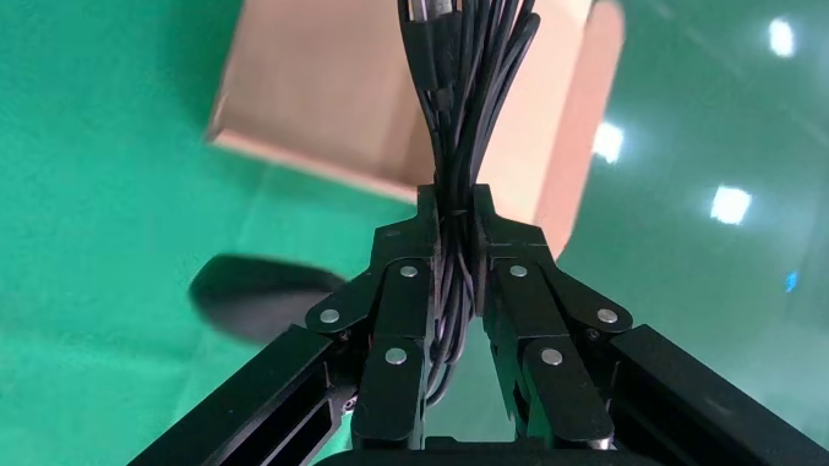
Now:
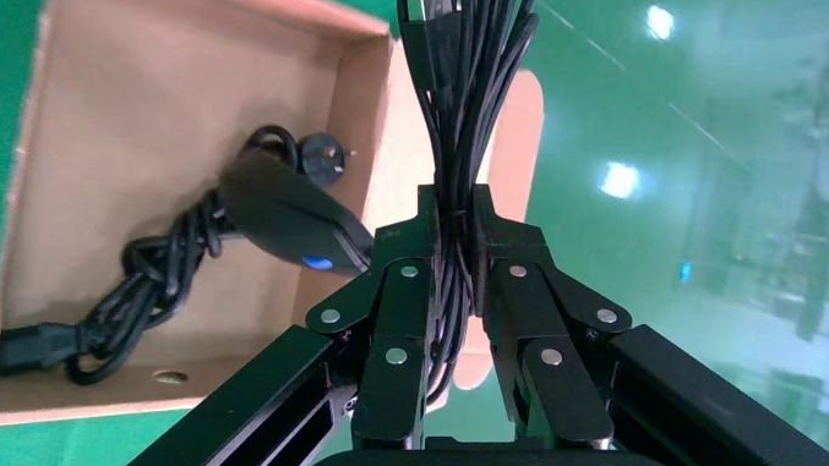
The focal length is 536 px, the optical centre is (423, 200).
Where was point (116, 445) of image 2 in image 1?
[287, 240]
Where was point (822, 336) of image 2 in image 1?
out of view
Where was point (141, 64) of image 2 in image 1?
out of view
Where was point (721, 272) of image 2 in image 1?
out of view
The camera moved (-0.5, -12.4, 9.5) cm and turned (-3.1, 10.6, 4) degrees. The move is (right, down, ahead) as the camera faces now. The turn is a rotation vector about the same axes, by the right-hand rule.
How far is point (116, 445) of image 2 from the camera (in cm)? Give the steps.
Same point in image 1: (287, 240)
Lens distortion: small
Corrected for the turn = (287, 240) rotated by (3.1, -10.6, -4) degrees = (178, 226)
Parallax in y = 226 - 445 = -219 px
Pixels from centre = 226 - 200 = 26 px
Depth = (focal length * move down - pixels from centre * move ahead) / parallax = (536 * (-12.4) - 26 * 9.5) / (-219) = (-6646.4 - 247) / (-219) = -6893.4 / (-219) = 31.5 cm
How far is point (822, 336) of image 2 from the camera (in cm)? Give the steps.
Same point in image 1: out of view, so can't triangulate
Depth ~ 283.2 cm
